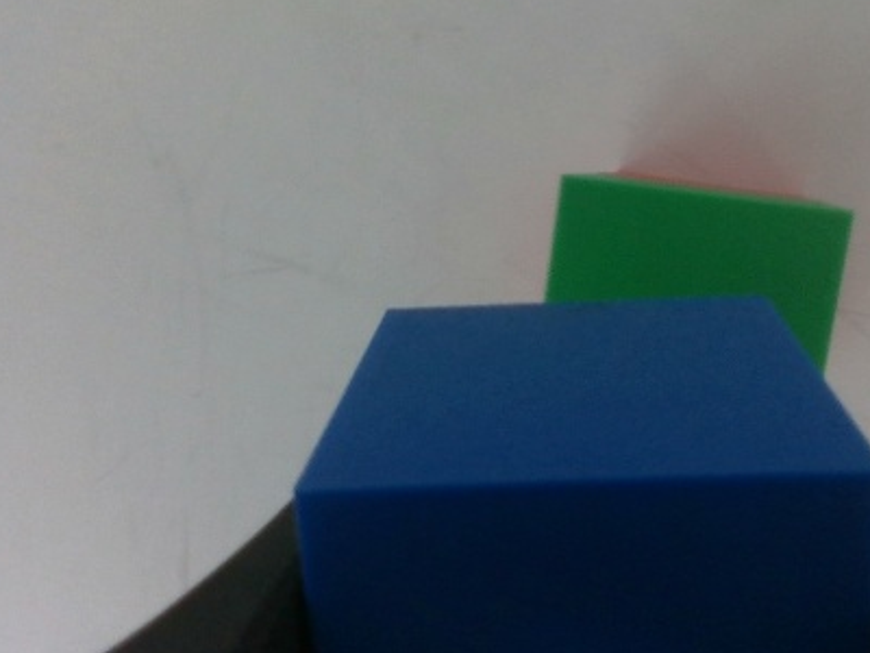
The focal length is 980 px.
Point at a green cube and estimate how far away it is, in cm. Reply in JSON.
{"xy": [657, 240], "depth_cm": 18.0}
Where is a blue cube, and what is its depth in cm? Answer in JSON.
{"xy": [590, 486], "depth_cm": 8.9}
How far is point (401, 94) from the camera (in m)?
0.26
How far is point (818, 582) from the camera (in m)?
0.09
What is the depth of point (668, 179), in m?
0.26
